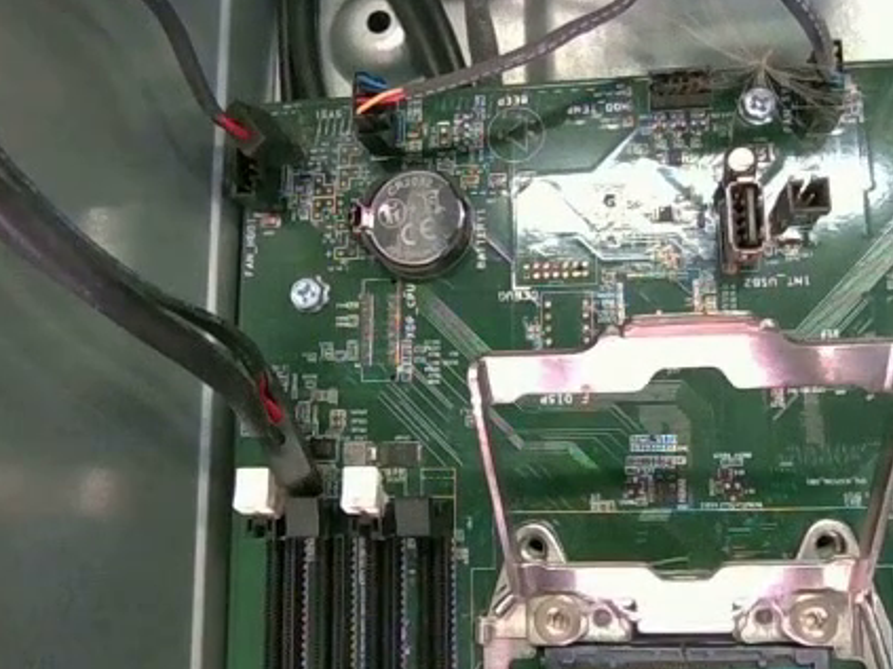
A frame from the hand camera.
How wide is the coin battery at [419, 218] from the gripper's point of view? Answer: Approx. 2.2 cm.
